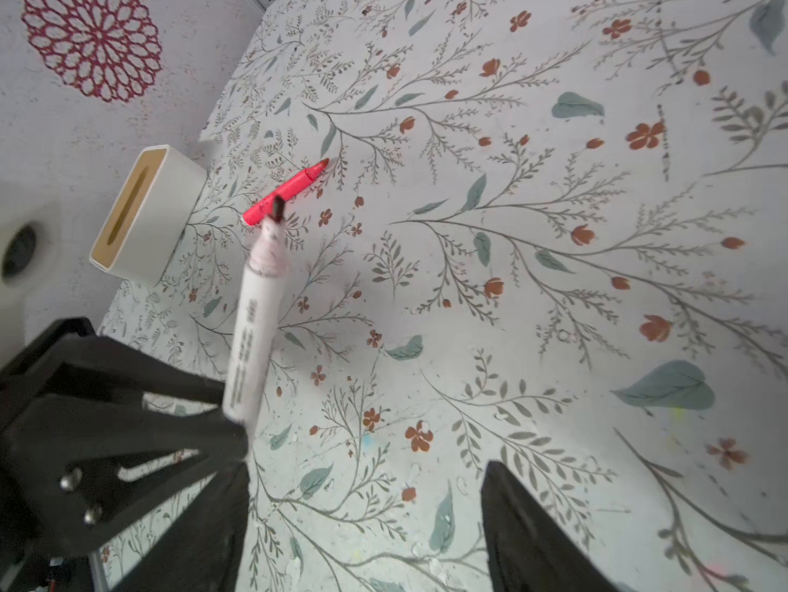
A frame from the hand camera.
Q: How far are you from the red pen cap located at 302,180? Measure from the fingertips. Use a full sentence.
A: The separation between the fingertips and the red pen cap located at 302,180 measures 30.7 cm.
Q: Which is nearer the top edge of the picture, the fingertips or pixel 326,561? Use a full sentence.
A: The fingertips are closer to the top edge than pixel 326,561.
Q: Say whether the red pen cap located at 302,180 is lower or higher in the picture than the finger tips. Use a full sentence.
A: The red pen cap located at 302,180 is higher in the picture.
